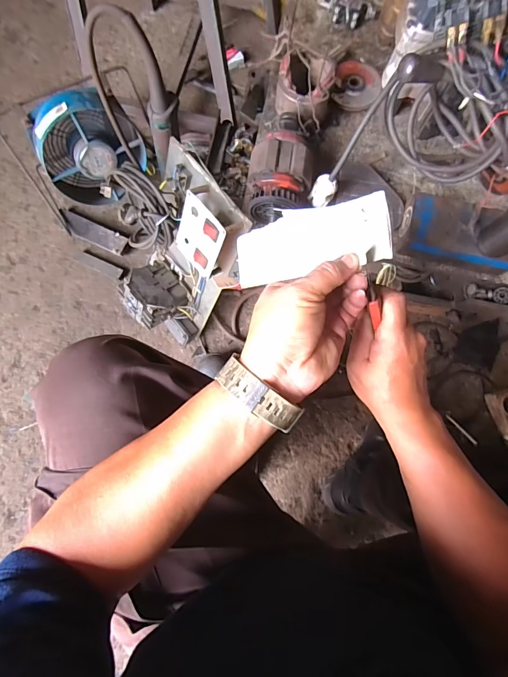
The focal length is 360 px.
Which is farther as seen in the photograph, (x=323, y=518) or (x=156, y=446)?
(x=323, y=518)

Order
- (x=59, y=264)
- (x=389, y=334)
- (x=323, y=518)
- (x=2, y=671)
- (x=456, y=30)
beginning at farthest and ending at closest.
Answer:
(x=59, y=264) > (x=323, y=518) > (x=456, y=30) > (x=389, y=334) > (x=2, y=671)

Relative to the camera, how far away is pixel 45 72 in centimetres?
92.9

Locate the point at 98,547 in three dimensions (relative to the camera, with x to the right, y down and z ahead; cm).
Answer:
(-11.3, 15.2, 26.4)

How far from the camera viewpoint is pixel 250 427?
28.3cm

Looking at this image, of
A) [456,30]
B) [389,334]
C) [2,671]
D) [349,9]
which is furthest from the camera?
[349,9]

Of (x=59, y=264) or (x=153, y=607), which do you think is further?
(x=59, y=264)

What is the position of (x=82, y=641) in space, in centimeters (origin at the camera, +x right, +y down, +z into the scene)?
(-10.7, 18.9, 22.7)

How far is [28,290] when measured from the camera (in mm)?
842

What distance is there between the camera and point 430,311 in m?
0.846

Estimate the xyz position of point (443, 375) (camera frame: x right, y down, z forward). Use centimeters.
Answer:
(43.5, 8.4, 83.5)

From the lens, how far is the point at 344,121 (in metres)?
0.596

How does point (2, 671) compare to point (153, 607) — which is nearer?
point (2, 671)

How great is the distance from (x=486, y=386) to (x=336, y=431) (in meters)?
0.356

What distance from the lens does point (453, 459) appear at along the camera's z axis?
339 mm

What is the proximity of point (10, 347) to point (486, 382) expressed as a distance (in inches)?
42.45

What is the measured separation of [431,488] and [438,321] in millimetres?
609

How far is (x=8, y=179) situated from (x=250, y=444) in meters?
0.962

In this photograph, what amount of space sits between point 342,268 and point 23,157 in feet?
3.168

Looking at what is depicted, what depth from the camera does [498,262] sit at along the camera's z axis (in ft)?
1.701

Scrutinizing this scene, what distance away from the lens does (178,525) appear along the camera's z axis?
0.286 metres

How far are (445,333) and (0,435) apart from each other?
3.331 feet

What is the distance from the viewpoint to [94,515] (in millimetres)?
270
